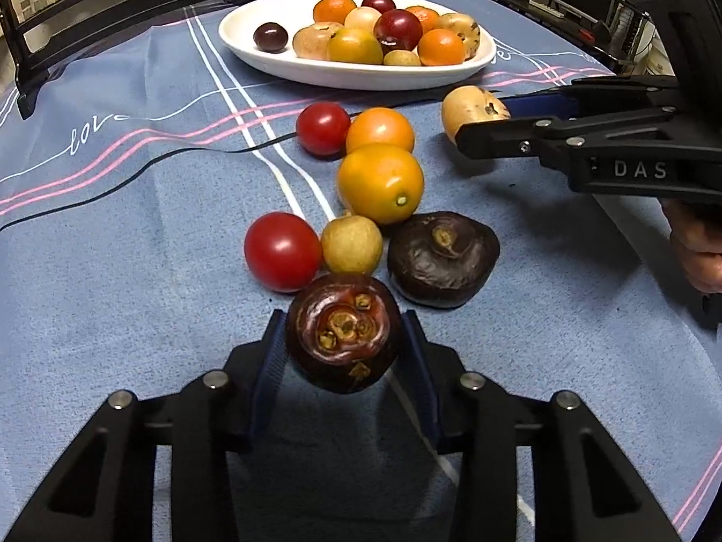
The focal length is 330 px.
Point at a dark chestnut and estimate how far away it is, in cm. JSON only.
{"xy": [344, 323], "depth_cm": 10.7}
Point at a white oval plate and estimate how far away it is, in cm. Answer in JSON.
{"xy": [290, 9], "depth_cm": 30.4}
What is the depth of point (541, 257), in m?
0.15
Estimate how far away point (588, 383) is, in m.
0.11
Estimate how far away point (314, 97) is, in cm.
22.0
